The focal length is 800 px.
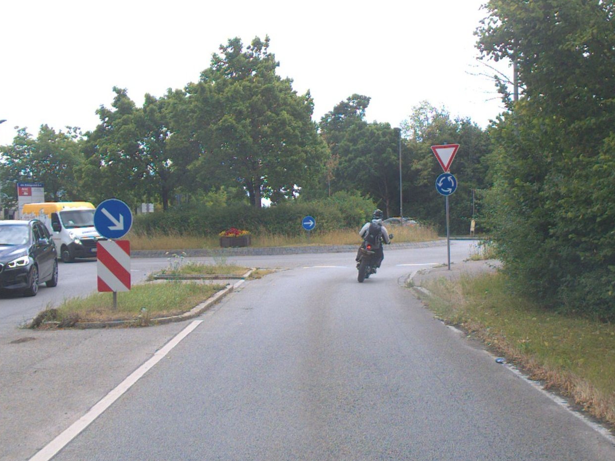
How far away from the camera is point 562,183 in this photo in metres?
12.1

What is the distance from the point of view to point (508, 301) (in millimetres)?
13621

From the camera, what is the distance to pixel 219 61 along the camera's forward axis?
130 ft

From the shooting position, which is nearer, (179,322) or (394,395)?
(394,395)

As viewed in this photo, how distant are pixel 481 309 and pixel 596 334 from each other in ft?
9.45

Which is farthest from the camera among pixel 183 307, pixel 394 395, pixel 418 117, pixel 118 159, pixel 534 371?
pixel 418 117

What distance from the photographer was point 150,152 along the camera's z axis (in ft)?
133

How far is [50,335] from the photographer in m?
11.0

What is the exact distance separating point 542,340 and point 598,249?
2997 millimetres

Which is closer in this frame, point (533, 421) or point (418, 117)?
point (533, 421)

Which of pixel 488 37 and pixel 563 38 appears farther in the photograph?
pixel 488 37

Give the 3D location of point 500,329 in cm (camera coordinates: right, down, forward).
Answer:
(260, 126, 1066)

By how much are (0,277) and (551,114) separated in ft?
37.7

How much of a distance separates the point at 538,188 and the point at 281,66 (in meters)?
27.7

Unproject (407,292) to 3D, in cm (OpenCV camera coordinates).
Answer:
(215, 126, 1706)

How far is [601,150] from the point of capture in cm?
1079

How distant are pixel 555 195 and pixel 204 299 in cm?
662

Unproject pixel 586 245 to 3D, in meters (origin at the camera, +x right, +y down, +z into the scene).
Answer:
(4.18, 0.21, 11.81)

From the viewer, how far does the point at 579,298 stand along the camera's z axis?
11873mm

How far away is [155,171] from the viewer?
143 feet

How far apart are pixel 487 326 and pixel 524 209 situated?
3826mm

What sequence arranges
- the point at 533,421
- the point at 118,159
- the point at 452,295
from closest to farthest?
the point at 533,421 < the point at 452,295 < the point at 118,159

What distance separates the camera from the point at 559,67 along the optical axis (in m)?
10.9
